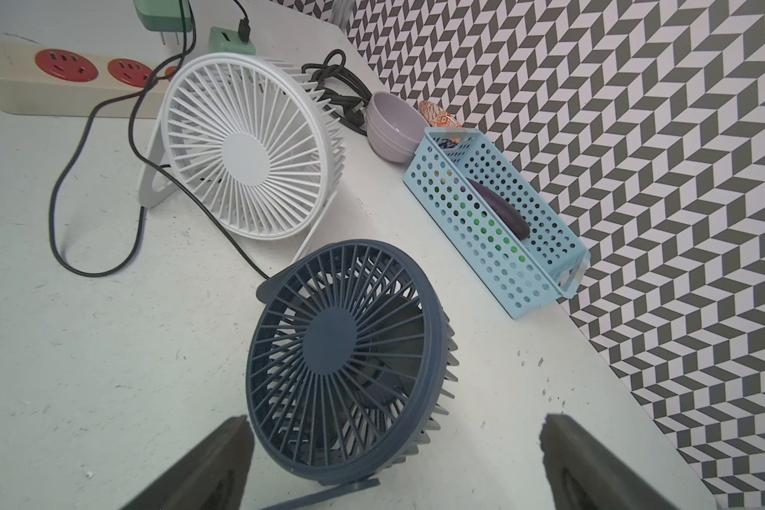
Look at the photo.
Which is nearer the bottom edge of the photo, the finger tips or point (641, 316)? The finger tips are nearer the bottom of the photo than point (641, 316).
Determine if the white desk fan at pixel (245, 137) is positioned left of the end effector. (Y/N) Y
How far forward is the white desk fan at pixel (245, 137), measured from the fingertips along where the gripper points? Still 171 millimeters.
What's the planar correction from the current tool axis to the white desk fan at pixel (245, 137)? Shift 101 millimeters left and 59 millimeters up.
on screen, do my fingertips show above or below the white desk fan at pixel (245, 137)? In the frame, the fingertips are below the white desk fan at pixel (245, 137).
